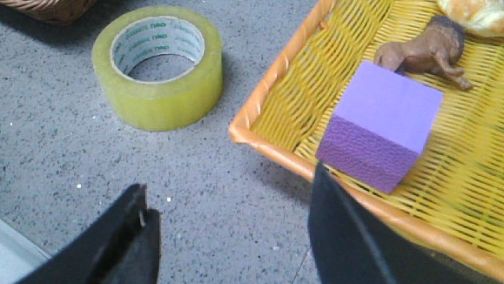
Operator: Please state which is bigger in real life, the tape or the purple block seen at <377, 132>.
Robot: The tape
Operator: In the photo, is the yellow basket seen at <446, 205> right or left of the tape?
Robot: Right
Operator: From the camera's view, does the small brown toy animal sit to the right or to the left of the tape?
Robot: Right
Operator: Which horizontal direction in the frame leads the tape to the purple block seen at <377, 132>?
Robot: Right
